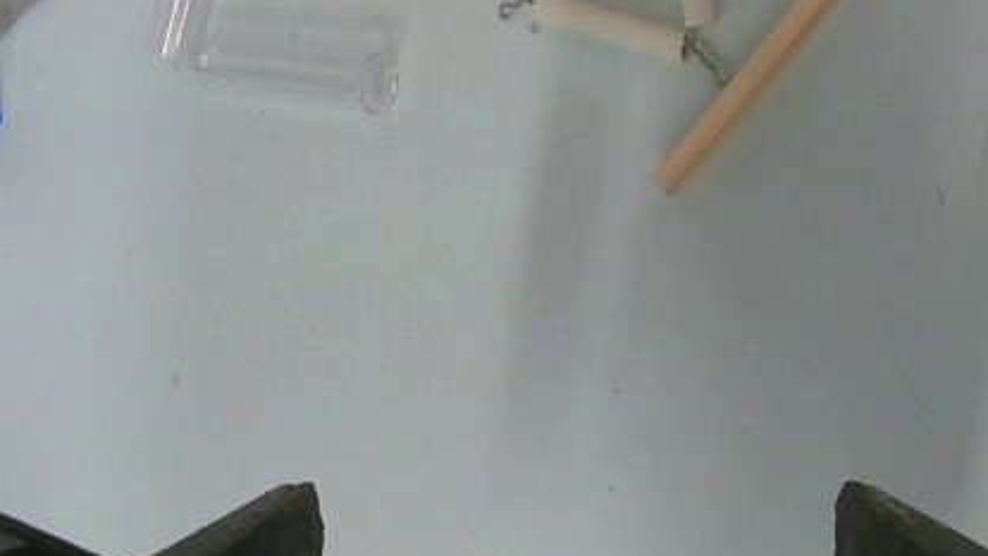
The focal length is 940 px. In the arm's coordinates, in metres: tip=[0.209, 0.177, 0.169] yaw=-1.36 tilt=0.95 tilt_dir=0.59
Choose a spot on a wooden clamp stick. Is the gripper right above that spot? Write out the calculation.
Wooden clamp stick: at (695, 156)
Spot straight below the gripper: (806, 441)
Error right in the picture ≈ -0.030 m
Error up in the picture ≈ 0.087 m
Picture right, in the arm's axes = (cos(yaw), sin(yaw)) = (cos(-1.36), sin(-1.36)) = (0.209, -0.978)
Picture up, in the arm's axes = (-sin(yaw), cos(yaw)) = (0.978, 0.209)
Move = error right * picture right + error up * picture up = -0.030 * (0.209, -0.978) + 0.087 * (0.978, 0.209) = (0.079, 0.048) m
Goal = tip + move = (0.209, 0.177) + (0.079, 0.048) = (0.288, 0.225) m
Distance to move = sqrt(0.079^2 + 0.048^2) = 0.092 m
Lined up (within 0.02 m)? 0.092 >= 0.02, so no
